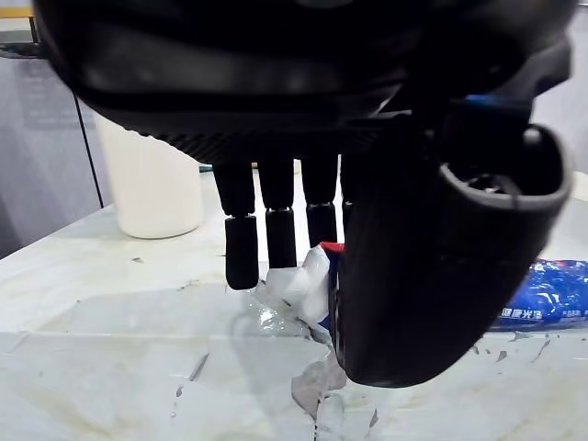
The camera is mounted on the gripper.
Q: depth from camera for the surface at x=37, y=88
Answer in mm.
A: Measured from the camera, the surface at x=37, y=88 is 518 mm away.
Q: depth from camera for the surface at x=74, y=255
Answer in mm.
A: Measured from the camera, the surface at x=74, y=255 is 218 mm away.
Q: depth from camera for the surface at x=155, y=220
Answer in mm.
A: Measured from the camera, the surface at x=155, y=220 is 247 mm away.
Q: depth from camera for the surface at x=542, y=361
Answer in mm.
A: Measured from the camera, the surface at x=542, y=361 is 155 mm away.
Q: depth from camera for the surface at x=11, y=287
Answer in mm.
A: Measured from the camera, the surface at x=11, y=287 is 176 mm away.
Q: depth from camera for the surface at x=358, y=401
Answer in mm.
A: Measured from the camera, the surface at x=358, y=401 is 164 mm away.
